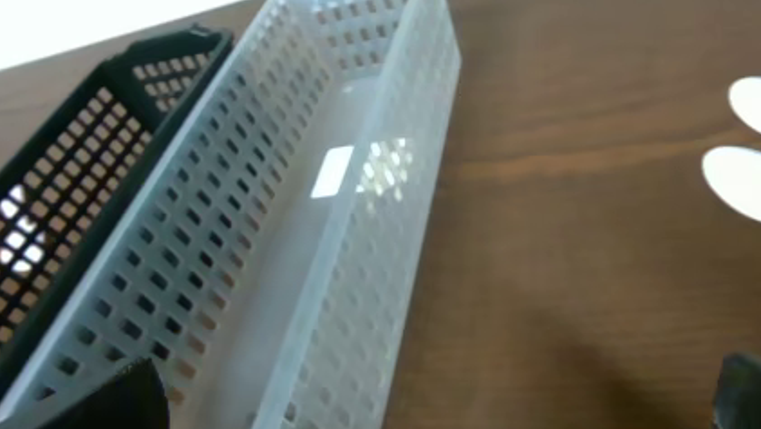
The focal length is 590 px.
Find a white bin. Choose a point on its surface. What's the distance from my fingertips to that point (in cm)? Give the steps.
Where the fingertips would meet: at (427, 405), depth ~ 9.5 cm
White bin: at (246, 283), depth ~ 34.2 cm
Ahead = object depth - fingertip depth = 34.2 - 9.5 = 24.7 cm
Right of the fingertips ~ -10.6 cm
Down from the fingertips ~ 2.0 cm
Straight-line distance = sqrt(ahead**2 + right**2 + down**2) = sqrt(24.7**2 + (-10.6)**2 + 2.0**2) = 27.0 cm
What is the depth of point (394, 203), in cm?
27.9
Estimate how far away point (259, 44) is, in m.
0.383
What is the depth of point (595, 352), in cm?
24.7
